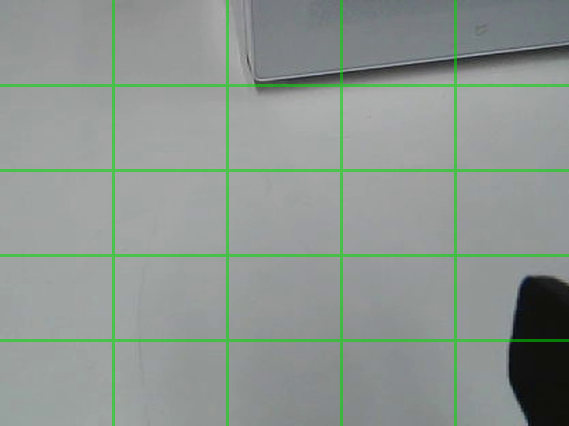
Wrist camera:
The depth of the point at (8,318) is 42.5 centimeters.
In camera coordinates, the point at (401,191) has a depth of 48.0 centimeters.
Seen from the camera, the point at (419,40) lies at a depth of 53.6 centimeters.
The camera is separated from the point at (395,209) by 47.2 centimeters.
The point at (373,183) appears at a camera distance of 48.8 centimeters.
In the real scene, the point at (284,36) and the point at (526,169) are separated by 16.3 centimeters, point to point.
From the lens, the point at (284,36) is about 50.2 centimeters away.
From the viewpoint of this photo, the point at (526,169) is 49.3 centimeters away.
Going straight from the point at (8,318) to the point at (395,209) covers 21.8 centimeters.
